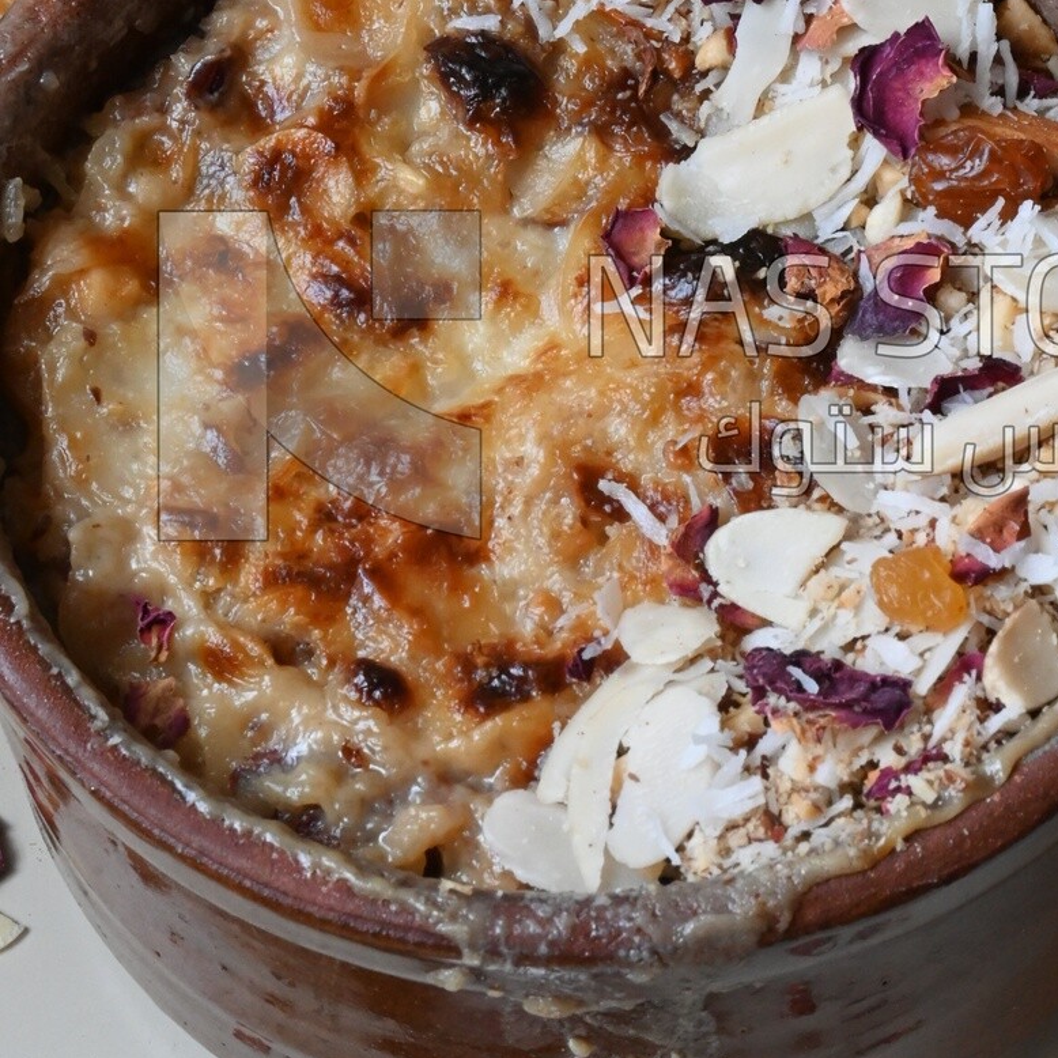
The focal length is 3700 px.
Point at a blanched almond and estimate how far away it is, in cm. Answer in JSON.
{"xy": [760, 170], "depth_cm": 38.9}
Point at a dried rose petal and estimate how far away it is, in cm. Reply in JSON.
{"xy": [828, 688], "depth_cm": 36.3}
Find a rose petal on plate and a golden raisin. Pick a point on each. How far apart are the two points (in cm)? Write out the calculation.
Rose petal on plate: pixel (899, 84), depth: about 39.0 cm
Golden raisin: pixel (977, 172), depth: about 38.5 cm
Gap in the image plane: about 1.2 cm
Depth gap = 39.0 - 38.5 = 0.5 cm
Distance = sqrt(gap in the image plane^2 + depth gap^2) = sqrt(1.2^2 + 0.5^2) = 1.3 cm
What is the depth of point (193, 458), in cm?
38.3
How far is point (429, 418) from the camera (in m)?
0.38
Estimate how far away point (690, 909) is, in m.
0.35
